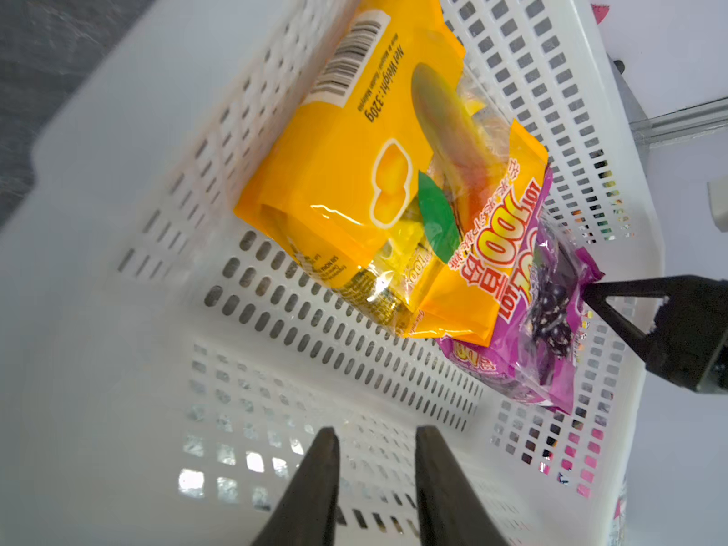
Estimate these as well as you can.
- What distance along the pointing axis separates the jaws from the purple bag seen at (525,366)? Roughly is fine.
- roughly 9 cm
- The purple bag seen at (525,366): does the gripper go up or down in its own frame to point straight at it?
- down
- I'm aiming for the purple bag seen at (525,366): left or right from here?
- right
